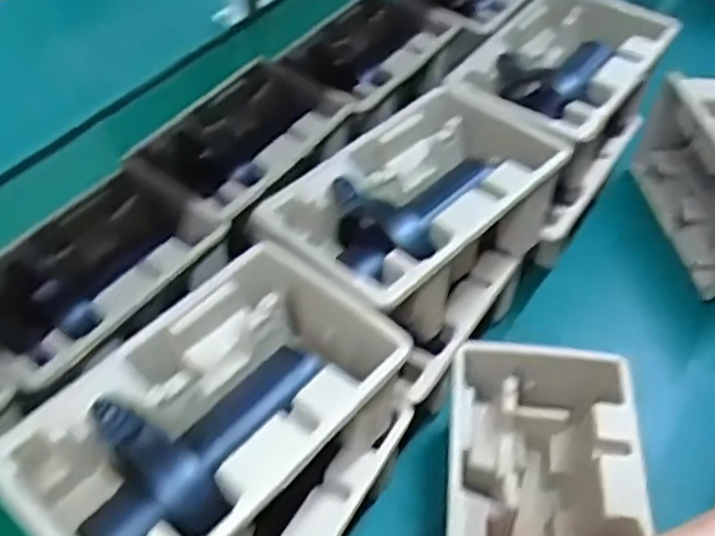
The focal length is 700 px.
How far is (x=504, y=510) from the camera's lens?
50.5 centimetres

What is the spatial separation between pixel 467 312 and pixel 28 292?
402 mm

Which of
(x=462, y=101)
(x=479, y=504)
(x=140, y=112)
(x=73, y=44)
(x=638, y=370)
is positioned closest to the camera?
(x=479, y=504)

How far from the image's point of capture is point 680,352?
0.709m

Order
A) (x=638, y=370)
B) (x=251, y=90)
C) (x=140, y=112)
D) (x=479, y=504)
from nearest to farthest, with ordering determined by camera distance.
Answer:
(x=479, y=504), (x=638, y=370), (x=251, y=90), (x=140, y=112)

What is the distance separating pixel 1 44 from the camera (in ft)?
4.020

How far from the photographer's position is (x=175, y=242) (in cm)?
67.3

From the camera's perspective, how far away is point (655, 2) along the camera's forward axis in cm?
159.3

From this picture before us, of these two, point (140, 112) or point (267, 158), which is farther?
point (140, 112)

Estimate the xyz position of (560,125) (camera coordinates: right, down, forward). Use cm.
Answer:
(17.4, -12.2, 59.5)

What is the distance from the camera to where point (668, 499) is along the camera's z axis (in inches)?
26.55

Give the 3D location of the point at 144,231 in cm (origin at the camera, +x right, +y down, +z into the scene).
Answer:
(-21.3, -3.6, 72.6)

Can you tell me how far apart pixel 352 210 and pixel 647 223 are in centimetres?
42.4

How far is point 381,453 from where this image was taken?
0.525 m

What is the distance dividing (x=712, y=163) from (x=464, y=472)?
1.463 feet

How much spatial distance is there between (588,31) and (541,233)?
0.813 ft

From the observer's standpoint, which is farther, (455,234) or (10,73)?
(10,73)

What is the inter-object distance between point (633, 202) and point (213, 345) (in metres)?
0.570

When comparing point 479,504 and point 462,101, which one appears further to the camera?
point 462,101

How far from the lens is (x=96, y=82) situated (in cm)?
119.9

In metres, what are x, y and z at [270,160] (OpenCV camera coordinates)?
(-0.092, -0.114, 0.757)

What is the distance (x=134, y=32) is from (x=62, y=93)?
0.174m

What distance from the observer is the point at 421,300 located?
0.580 meters
